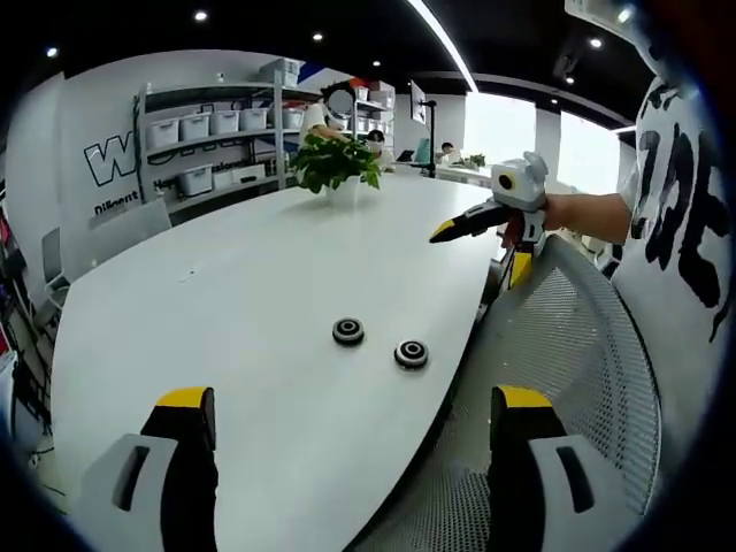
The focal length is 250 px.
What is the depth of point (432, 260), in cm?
54.7
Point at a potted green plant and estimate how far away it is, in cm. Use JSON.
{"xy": [336, 166], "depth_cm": 82.8}
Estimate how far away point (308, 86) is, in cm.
268.9
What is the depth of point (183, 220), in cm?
200.5
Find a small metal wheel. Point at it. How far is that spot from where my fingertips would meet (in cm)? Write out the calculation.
Where the fingertips would meet: pixel (372, 397), depth ≈ 11.6 cm
Small metal wheel: pixel (349, 334), depth ≈ 32.2 cm
Forward = object depth - fingertip depth = 32.2 - 11.6 = 20.6 cm
Right of the fingertips ≈ -2.6 cm
Down from the fingertips ≈ 1.0 cm
Total distance = √(forward² + right² + down²) = √(20.6² + (-2.6)² + 1.0²) = 20.8 cm
